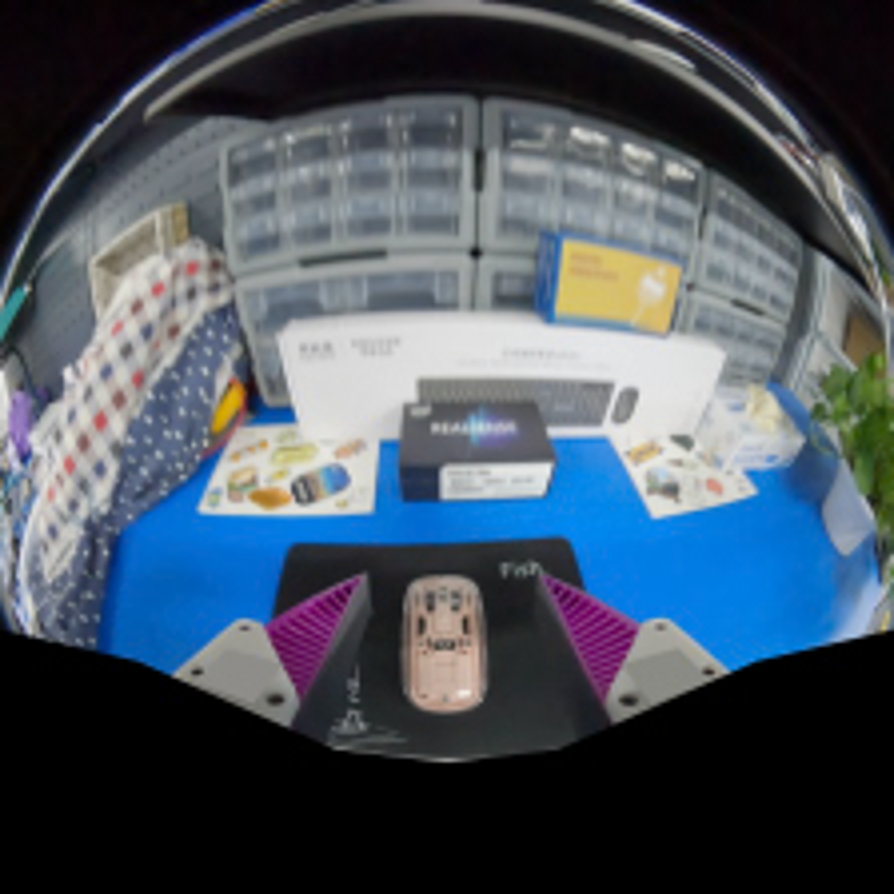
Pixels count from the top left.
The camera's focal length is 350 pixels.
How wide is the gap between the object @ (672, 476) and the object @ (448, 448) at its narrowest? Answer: 11.3 cm.
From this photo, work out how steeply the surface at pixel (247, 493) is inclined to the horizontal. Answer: 1 degree.
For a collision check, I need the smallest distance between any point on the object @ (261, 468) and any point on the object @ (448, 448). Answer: 3.2 cm.
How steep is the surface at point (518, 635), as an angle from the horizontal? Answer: 1 degree.
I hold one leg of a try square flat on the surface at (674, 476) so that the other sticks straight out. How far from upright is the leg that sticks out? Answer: 1 degree.
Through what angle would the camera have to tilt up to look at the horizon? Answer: 42 degrees.
